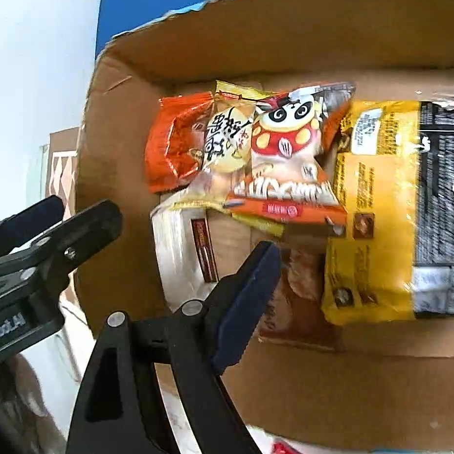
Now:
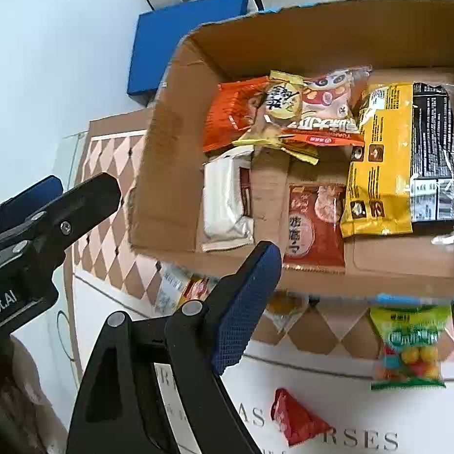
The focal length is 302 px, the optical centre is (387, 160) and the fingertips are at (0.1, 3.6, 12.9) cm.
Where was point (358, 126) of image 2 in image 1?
[336, 186]
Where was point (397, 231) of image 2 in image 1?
[396, 318]
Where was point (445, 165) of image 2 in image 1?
out of view
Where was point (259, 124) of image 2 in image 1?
[201, 175]
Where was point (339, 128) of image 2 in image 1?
[306, 199]
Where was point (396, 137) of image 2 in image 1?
[393, 202]
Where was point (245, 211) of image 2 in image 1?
[205, 275]
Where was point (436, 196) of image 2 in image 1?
[448, 288]
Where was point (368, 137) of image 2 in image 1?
[351, 202]
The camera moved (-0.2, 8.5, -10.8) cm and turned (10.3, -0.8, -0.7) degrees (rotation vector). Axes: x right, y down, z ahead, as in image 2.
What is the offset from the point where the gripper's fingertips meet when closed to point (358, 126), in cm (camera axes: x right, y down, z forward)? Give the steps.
Same point in image 1: (336, 186)
Lens distortion: small
With the camera's turn undone = (336, 186) rotated by (-10.3, 0.8, 0.7) degrees = (338, 241)
Disparity in y = 241 - 126 = 115 px
Pixels from centre = 241 - 160 = 81 px
Depth = (focal length × move down - pixels from centre × move ahead) / disparity = (302 × 8.5 - 81 × (-10.8)) / 115 = (2567 - (-874.8)) / 115 = 3441.8 / 115 = 29.9 cm
Right of the camera = (x - centre x) × depth / focal length = (358 - 387) × 29.9 / 302 = -2.9 cm
Down from the camera = (y - centre y) × depth / focal length = (126 - 160) × 29.9 / 302 = -3.4 cm
From the fingertips = (right, down, depth) - fingertips = (-2.9, -3.4, 29.9) - (0.1, 3.6, 12.9) = (-3.0, -7.0, 17.0) cm
Would closing now pinch that exact spot? no
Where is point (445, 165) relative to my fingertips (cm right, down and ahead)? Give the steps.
Same point in image 1: out of view, so can't triangulate
Depth by eye ≈ 28.6 cm
Right of the camera = (x - centre x) × depth / focal length = (445 - 387) × 28.6 / 302 = 5.5 cm
Down from the camera = (y - centre y) × depth / focal length = (165 - 160) × 28.6 / 302 = 0.5 cm
From the fingertips = (right, down, depth) - fingertips = (5.5, 0.5, 28.6) - (0.1, 3.6, 12.9) = (5.4, -3.1, 15.7) cm
Would closing now pinch that exact spot? no
